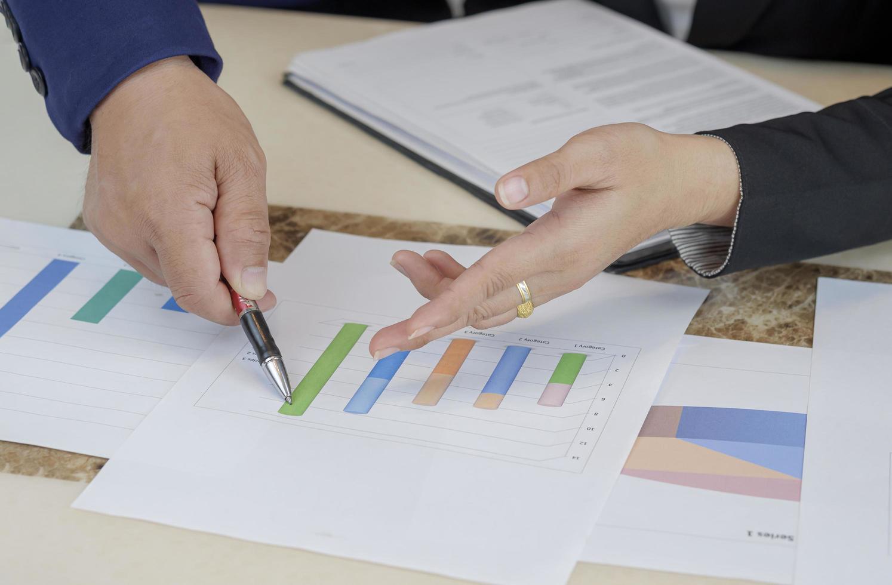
What distance separates the pen near (261, 341) from the camera?
a: 900 millimeters
b: 580 millimeters
=> b
So how far away from us is the bar chart printout near (435, 386) in this picture?
a: 362 millimeters
b: 579 millimeters
=> b
From where the camera is, is the spot at pixel (328, 325) the more distant one compared to the spot at pixel (627, 470)?
a: Yes
b: No
=> a
How distant is the pen near (261, 341) from the spot at pixel (627, 470)?
a: 172 millimeters
b: 89 millimeters
c: 632 millimeters
d: 329 millimeters
=> a
Of the two, the spot at pixel (716, 311) and the spot at pixel (255, 465), which is closest to the camera?
a: the spot at pixel (255, 465)
b: the spot at pixel (716, 311)
=> a
How far is the spot at pixel (716, 311) away from the bar chart printout near (435, 386)?
a: 214 millimeters
b: 306 millimeters
c: 149 millimeters
d: 437 millimeters
=> c
